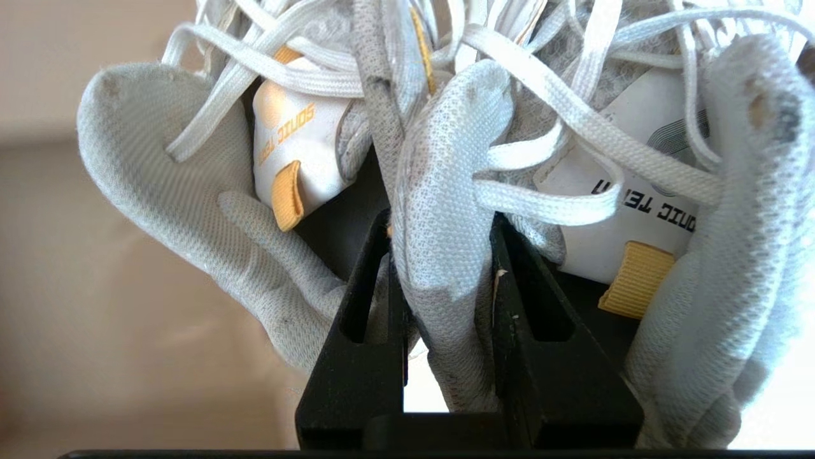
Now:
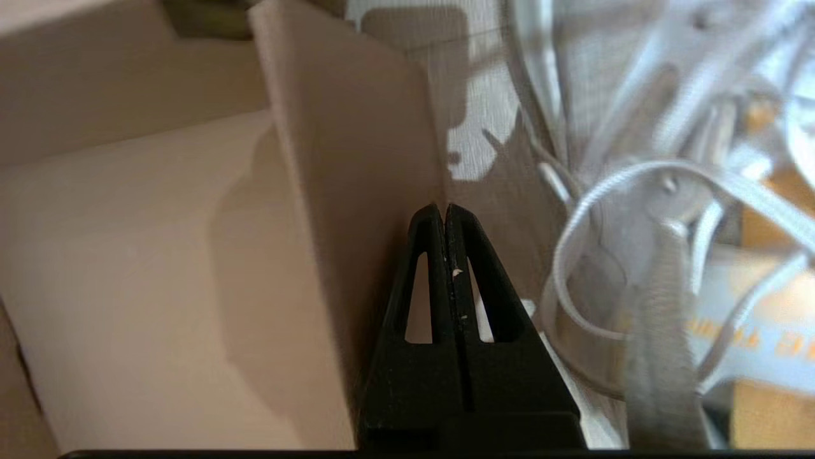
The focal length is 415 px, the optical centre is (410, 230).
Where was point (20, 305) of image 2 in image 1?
out of view
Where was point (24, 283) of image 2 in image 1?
out of view
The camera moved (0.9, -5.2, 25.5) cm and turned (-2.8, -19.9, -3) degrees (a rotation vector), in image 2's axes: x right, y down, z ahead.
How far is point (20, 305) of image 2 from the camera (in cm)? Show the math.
In image 1: out of view, so can't triangulate
Estimated depth ≈ 28.7 cm
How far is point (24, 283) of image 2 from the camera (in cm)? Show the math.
In image 1: out of view, so can't triangulate
Estimated depth ≈ 28.2 cm
